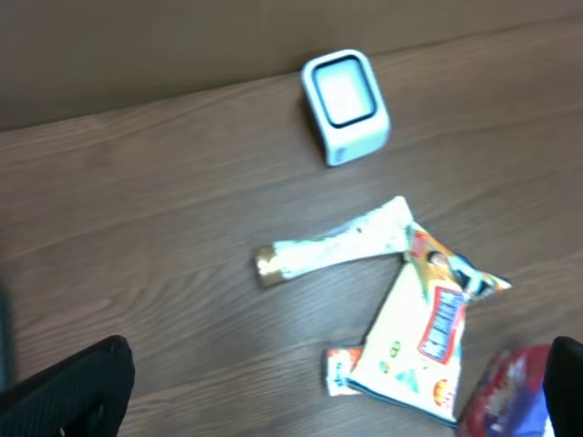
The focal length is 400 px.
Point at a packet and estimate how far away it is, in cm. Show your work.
Location: (407, 369)
Edges: (401, 403), (459, 256)
Apparent size = √((459 - 401)² + (403 - 256)²) = 158 px
Actual size ≈ 17.5 cm
Depth = focal length · actual size / apparent size = 400 · 17.5 / 158 = 44.3 cm
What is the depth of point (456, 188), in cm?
56.8
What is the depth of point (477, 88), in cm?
62.4
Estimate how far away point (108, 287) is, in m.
0.48
